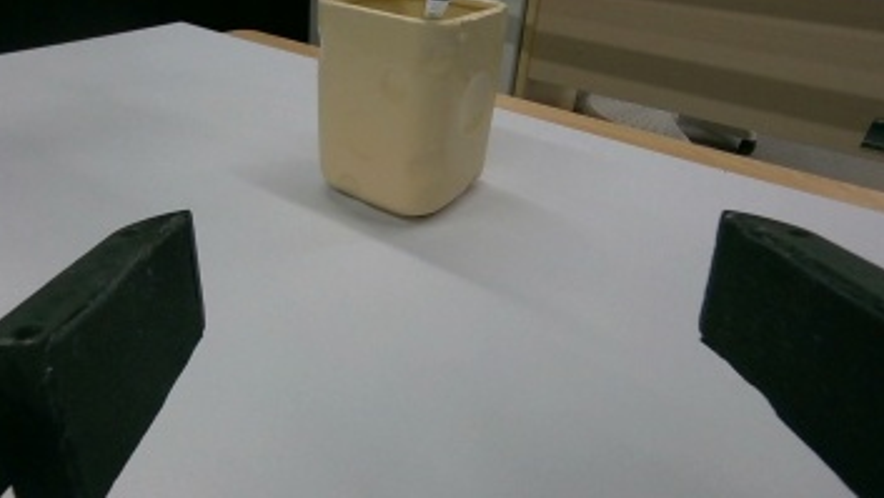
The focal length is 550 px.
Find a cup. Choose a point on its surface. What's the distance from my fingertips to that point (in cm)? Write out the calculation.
Where the fingertips would meet: pixel (445, 228), depth: about 11.2 cm
Cup: pixel (409, 66), depth: about 25.5 cm
Ahead = object depth - fingertip depth = 25.5 - 11.2 = 14.3 cm
Right of the fingertips: about -0.5 cm
Down from the fingertips: about -6.8 cm
Total distance = sqrt(ahead^2 + right^2 + down^2) = sqrt(14.3^2 + (-0.5)^2 + (-6.8)^2) = 15.8 cm
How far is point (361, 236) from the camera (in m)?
0.29
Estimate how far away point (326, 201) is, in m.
0.32
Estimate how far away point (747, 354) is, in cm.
7.9
